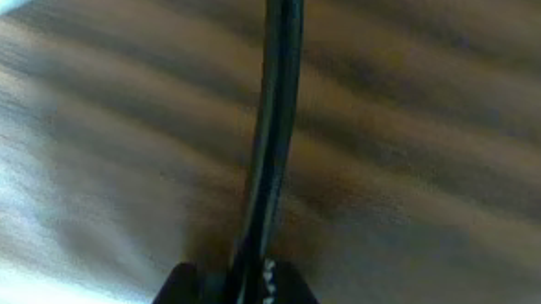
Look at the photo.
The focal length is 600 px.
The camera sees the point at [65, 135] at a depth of 91 mm.
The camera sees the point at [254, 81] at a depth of 86 mm.
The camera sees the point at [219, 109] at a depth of 88 mm.
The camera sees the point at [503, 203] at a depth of 93 mm.
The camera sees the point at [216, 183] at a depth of 93 mm.
